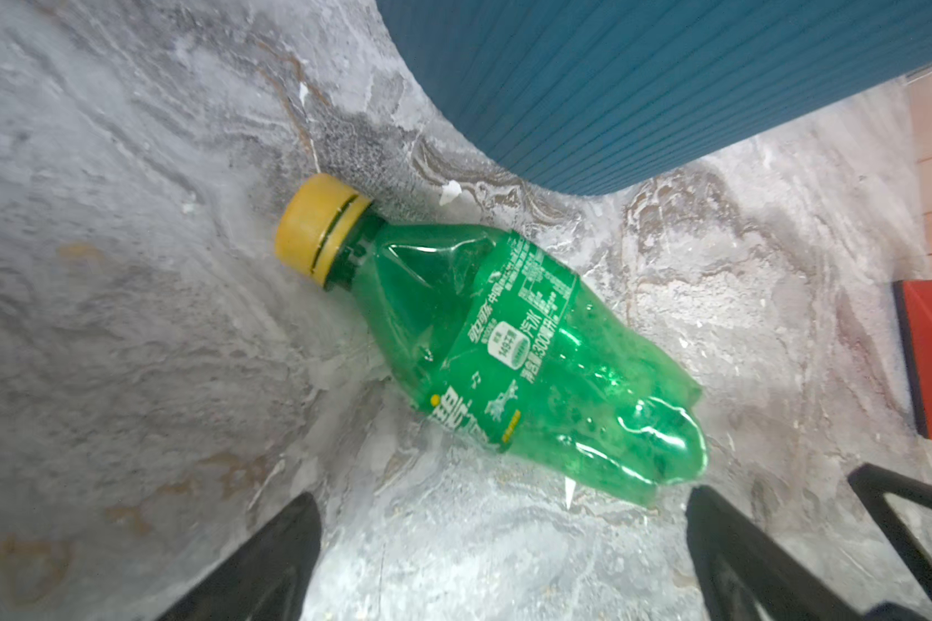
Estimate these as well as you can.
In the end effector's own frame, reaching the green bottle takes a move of 0.0 centimeters to the left, 2.2 centimeters up and 3.7 centimeters forward.
